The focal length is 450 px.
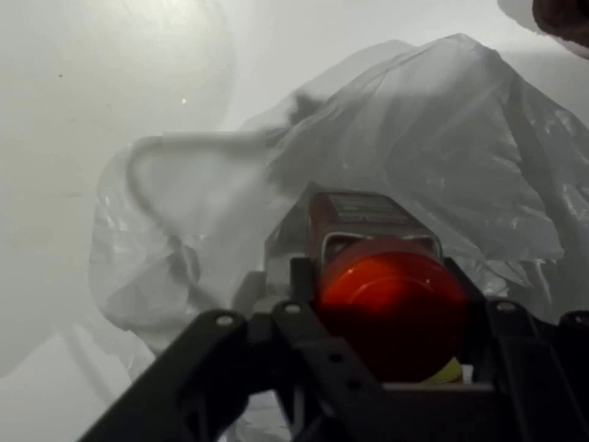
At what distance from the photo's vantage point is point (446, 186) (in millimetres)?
234

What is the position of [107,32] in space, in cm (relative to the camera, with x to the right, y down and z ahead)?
(-9.5, -9.6, 22.7)

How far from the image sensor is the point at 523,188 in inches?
9.19

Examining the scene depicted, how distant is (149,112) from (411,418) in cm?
21.1

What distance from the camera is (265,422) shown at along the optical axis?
0.270 metres

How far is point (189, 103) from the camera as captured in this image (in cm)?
24.1

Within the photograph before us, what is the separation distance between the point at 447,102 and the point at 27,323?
27.8cm

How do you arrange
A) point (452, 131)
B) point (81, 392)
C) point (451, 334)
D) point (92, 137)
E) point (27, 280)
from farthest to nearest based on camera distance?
point (81, 392) > point (27, 280) > point (92, 137) > point (452, 131) > point (451, 334)

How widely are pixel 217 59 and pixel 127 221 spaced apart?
0.099m

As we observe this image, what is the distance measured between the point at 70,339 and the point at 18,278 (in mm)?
50

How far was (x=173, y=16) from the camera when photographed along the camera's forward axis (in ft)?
0.743

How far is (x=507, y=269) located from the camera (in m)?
0.253

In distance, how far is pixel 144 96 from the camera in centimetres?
23.8

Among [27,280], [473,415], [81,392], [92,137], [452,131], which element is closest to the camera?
[473,415]

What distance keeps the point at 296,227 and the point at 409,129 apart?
0.075 m

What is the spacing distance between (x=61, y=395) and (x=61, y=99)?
0.196 meters

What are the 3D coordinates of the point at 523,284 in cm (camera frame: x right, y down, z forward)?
(13.0, 3.6, 25.6)

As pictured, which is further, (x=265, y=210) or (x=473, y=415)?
(x=265, y=210)

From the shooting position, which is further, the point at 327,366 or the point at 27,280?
the point at 27,280

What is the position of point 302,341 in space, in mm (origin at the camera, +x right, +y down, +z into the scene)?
(2, 28, 105)

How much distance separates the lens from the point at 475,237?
24.3cm

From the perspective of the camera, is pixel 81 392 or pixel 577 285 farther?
pixel 81 392

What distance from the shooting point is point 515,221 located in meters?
0.238
